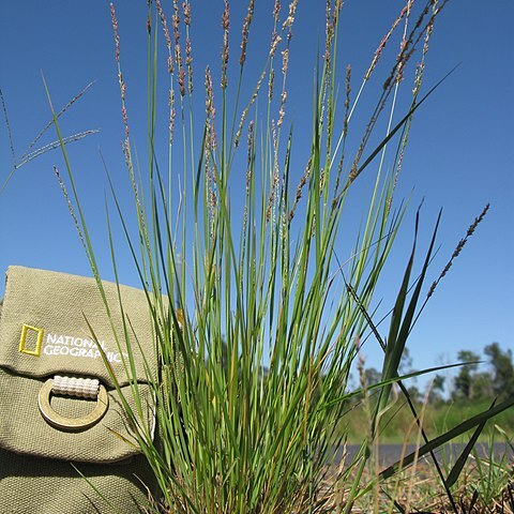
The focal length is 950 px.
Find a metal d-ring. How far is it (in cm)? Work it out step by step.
Pixel: (71, 421)
Endpoints: (39, 406), (106, 411)
Size in the image = √((106 - 39)² + (411 - 406)²) = 67 px
Actual size ≈ 4.1 cm
Depth = focal length · actual size / size in the image = 950 · 4.1 / 67 = 58.1 cm
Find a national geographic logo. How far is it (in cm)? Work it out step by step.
Pixel: (63, 345)
Endpoints: (19, 339), (127, 356)
Size in the image = √((127 - 19)² + (356 - 339)²) = 109 px
Actual size ≈ 7.0 cm
Depth = focal length · actual size / size in the image = 950 · 7.0 / 109 = 61.0 cm
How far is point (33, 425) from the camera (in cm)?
57.2
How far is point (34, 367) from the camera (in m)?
0.590
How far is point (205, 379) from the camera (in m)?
0.451
